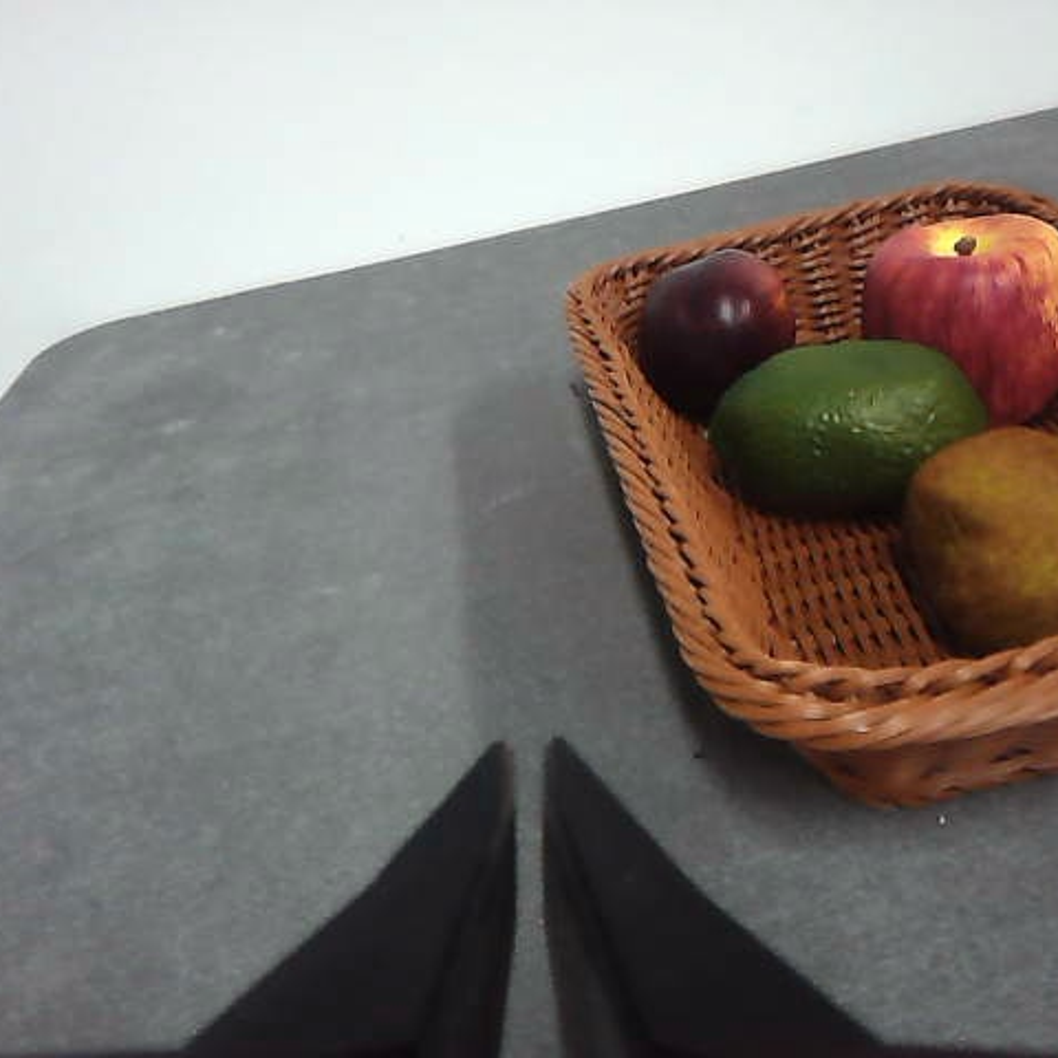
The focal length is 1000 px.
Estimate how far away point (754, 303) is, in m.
0.379
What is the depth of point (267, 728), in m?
0.319
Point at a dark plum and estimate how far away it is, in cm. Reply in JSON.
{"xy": [710, 318], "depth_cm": 37.9}
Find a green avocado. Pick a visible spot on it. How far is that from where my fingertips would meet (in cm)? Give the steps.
Where the fingertips would meet: pixel (538, 770), depth: about 12.3 cm
Green avocado: pixel (843, 417), depth: about 30.6 cm
Forward = object depth - fingertip depth = 30.6 - 12.3 = 18.3 cm
Right of the fingertips: about 9.4 cm
Down from the fingertips: about -6.4 cm
Total distance = sqrt(forward^2 + right^2 + down^2) = sqrt(18.3^2 + 9.4^2 + (-6.4)^2) = 21.5 cm
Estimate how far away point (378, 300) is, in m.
0.649
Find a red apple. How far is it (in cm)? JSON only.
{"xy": [975, 300], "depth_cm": 32.5}
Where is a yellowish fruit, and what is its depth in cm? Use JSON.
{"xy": [1032, 532], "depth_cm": 24.6}
